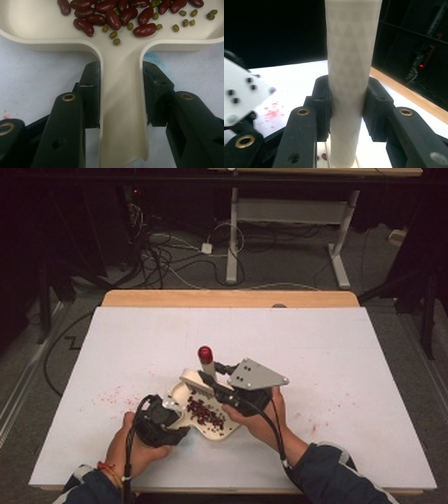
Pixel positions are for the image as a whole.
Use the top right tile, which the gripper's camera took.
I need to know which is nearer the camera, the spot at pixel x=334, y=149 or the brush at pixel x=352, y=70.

the brush at pixel x=352, y=70

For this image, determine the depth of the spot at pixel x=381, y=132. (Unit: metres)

roughly 0.08 metres

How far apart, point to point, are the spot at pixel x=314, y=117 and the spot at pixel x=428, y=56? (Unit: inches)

roughly 81 inches

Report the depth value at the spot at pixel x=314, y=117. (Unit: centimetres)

roughly 7 centimetres

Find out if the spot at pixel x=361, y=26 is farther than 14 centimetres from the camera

no

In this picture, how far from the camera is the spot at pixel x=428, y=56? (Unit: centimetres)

roughly 177 centimetres

